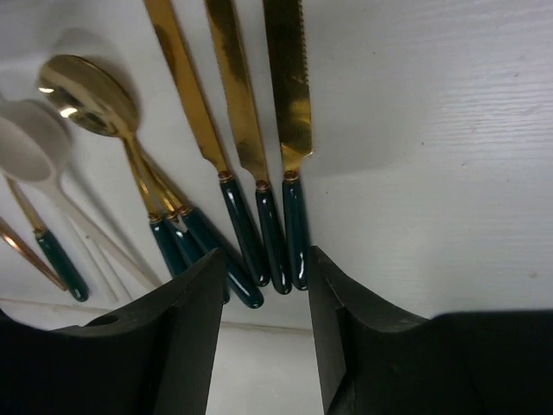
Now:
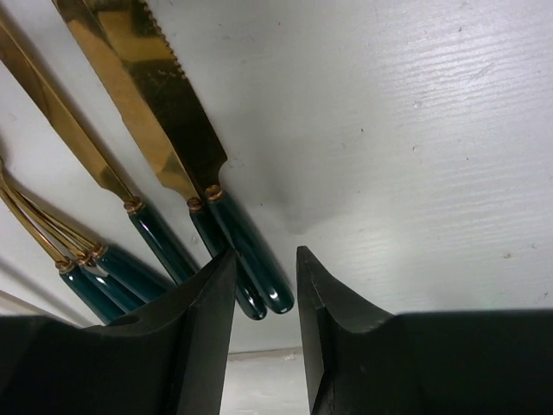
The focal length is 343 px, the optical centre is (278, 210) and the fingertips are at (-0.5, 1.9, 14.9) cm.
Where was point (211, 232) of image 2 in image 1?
[269, 210]
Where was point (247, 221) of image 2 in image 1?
[303, 206]
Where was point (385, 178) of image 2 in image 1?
[433, 186]
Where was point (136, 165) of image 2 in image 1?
[232, 144]
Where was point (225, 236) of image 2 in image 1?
[278, 216]
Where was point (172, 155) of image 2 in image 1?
[255, 143]
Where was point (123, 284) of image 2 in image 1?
[197, 240]
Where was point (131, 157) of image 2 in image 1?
[230, 137]
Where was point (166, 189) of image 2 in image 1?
[244, 169]
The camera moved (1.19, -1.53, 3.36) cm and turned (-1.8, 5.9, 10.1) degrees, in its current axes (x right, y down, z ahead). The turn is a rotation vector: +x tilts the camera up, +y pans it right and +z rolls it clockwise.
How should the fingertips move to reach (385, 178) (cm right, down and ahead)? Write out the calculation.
Match in image 1: (433, 186)
Lens distortion: small
Without the rotation = (433, 186) rotated by (1.8, -5.9, -10.1) degrees = (386, 153)
Parallax in y = 153 - 178 = -25 px
Pixels from centre = 153 - 210 = -57 px
Depth = (focal length * move down - pixels from centre * move ahead) / parallax = (343 * (-1.53) - (-57) * 3.36) / (-25) = (-524.79 - (-191.52)) / (-25) = -333.27 / (-25) = 13.3 cm
Right of the camera = (x - centre x) * depth / focal length = (385 - 278) * 13.3 / 343 = 4.1 cm
Down from the camera = (y - centre y) * depth / focal length = (178 - 210) * 13.3 / 343 = -1.2 cm
Offset = (right, down, depth) - fingertips = (4.1, -1.2, 13.3) - (-0.5, 1.9, 14.9) = (4.6, -3.1, -1.6) cm
Between the fingers? no
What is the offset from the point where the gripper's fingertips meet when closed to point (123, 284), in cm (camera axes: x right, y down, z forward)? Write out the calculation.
Match in image 1: (197, 240)
Lens distortion: small
Without the rotation = (197, 240) rotated by (1.8, -5.9, -10.1) degrees = (165, 247)
Parallax in x = 165 - 123 = 42 px
Pixels from centre = 165 - 278 = -113 px
Depth = (focal length * move right - pixels from centre * move ahead) / parallax = (343 * 1.19 - (-113) * 3.36) / 42 = (408.17 - (-379.68)) / 42 = 787.85 / 42 = 18.8 cm
Right of the camera = (x - centre x) * depth / focal length = (123 - 278) * 18.8 / 343 = -8.5 cm
Down from the camera = (y - centre y) * depth / focal length = (284 - 210) * 18.8 / 343 = 4.1 cm
Offset = (right, down, depth) - fingertips = (-8.5, 4.1, 18.8) - (-0.5, 1.9, 14.9) = (-8.0, 2.2, 3.9) cm
Between the fingers? no
